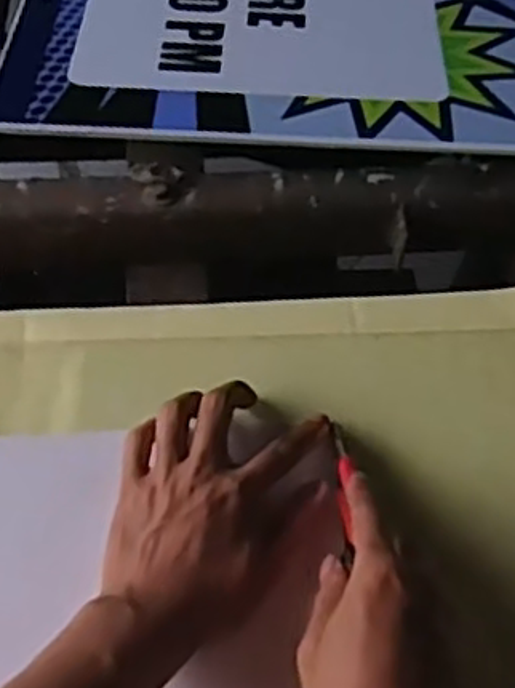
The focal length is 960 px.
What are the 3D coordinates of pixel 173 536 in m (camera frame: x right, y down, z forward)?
(-0.044, 0.101, 0.519)

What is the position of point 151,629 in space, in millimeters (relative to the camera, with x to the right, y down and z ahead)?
(-50, 135, 470)

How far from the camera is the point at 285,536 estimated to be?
54.3cm

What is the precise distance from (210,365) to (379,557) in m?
0.21

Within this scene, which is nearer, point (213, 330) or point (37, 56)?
point (213, 330)

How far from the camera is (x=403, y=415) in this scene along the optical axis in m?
0.61

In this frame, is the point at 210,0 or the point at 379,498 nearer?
the point at 379,498

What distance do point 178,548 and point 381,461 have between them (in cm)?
15.2

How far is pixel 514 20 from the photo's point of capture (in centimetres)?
75.2

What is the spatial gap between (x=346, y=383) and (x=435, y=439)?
2.65 inches

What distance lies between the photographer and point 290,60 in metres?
0.71

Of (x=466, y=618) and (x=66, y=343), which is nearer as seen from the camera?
(x=466, y=618)

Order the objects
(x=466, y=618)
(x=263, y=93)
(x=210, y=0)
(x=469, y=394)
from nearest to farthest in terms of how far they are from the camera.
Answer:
(x=466, y=618), (x=469, y=394), (x=263, y=93), (x=210, y=0)

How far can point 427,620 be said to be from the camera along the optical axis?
1.467 ft

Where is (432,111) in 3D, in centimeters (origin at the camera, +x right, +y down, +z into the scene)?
(12.8, -16.9, 67.9)

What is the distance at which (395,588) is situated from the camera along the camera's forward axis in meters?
0.45

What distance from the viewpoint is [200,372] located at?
628 millimetres

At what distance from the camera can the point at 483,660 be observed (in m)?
0.54

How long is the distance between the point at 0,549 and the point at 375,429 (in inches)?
9.42

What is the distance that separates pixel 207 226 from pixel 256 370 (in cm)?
11.3

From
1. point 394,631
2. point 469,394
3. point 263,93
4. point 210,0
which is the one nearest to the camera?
point 394,631

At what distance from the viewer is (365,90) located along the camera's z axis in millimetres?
694

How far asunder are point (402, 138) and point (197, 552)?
0.32 metres
